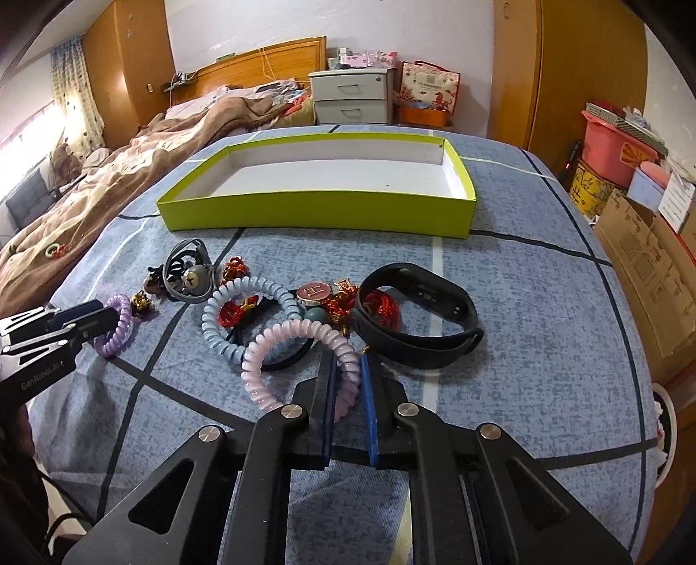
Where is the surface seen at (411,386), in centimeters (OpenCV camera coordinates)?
(3.1, 4.4, 11.7)

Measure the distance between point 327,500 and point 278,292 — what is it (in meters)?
0.109

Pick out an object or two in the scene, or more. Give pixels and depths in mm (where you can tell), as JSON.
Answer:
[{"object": "pink coil band", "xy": [255, 378]}, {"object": "empty green box", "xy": [313, 213], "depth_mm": 186}, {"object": "blue coil band", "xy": [214, 310]}, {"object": "bear hair tie", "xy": [191, 276]}, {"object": "black wristband", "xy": [413, 343], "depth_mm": 112}]

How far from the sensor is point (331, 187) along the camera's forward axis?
0.239m

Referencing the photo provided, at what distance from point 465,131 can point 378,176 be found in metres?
1.687

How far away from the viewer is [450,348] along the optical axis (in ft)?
0.368

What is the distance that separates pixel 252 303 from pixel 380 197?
0.104m

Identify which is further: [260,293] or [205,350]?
[260,293]

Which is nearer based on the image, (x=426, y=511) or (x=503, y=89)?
(x=426, y=511)

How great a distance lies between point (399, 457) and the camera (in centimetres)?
6.2

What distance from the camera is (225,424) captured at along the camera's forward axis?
107 mm

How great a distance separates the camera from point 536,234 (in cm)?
18.2

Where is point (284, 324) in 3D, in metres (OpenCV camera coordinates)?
(-0.029, 0.015, 0.125)

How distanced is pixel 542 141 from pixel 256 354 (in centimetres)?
114.6

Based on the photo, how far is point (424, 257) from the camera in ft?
0.565

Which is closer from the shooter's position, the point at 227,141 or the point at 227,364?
the point at 227,364

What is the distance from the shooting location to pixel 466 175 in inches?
7.16

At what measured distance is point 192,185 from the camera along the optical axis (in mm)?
245
